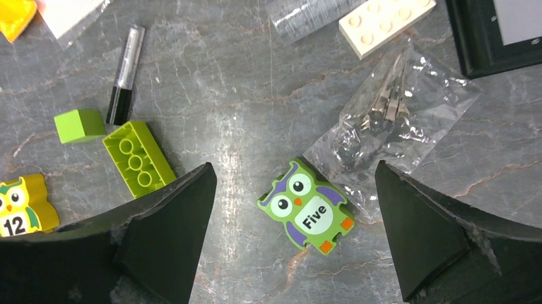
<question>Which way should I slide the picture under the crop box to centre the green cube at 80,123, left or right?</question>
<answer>right</answer>
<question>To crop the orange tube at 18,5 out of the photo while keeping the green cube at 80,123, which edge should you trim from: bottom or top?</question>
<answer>top</answer>
